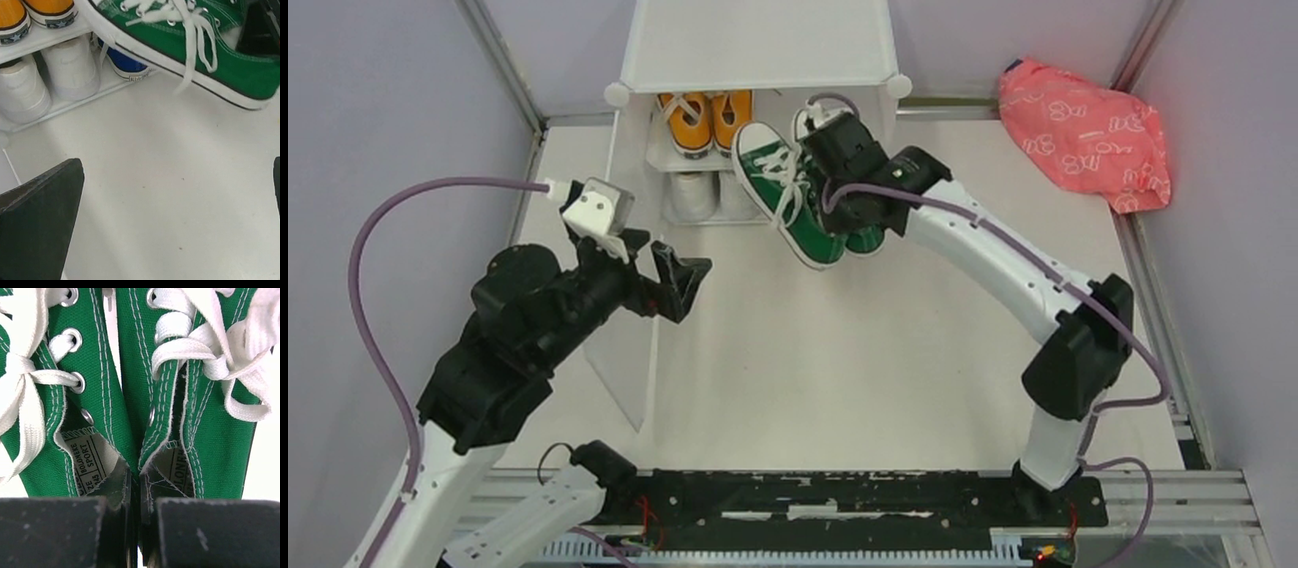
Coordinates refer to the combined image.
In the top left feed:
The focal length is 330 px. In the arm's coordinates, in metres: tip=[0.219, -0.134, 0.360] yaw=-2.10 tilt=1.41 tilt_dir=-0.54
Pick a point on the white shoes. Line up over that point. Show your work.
White shoes: pixel (23, 92)
Spot straight below the gripper: (155, 262)
Error right in the image ~ -0.196 m
Error up in the image ~ 0.209 m
Image right, in the arm's axes = (cos(yaw), sin(yaw)) = (cos(-2.10), sin(-2.10)) = (-0.505, -0.863)
Image up, in the arm's axes = (-sin(yaw), cos(yaw)) = (0.863, -0.505)
Move = error right * image right + error up * image up = -0.196 * (-0.505, -0.863) + 0.209 * (0.863, -0.505) = (0.279, 0.064) m
New position = tip + move = (0.219, -0.134) + (0.279, 0.064) = (0.498, -0.070) m
Length of the move = sqrt(0.279**2 + 0.064**2) = 0.286 m
Lined up before moving (within 0.02 m)? 0.286 >= 0.02, so no
